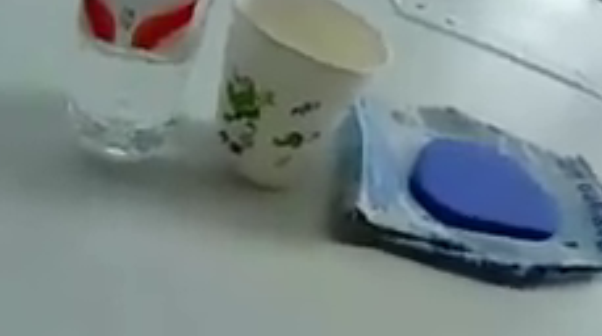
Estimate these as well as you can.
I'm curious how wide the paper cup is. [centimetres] The estimated width of the paper cup is 5.9 cm.
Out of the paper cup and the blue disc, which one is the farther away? Of the pair the paper cup and the blue disc, the one farther out is the blue disc.
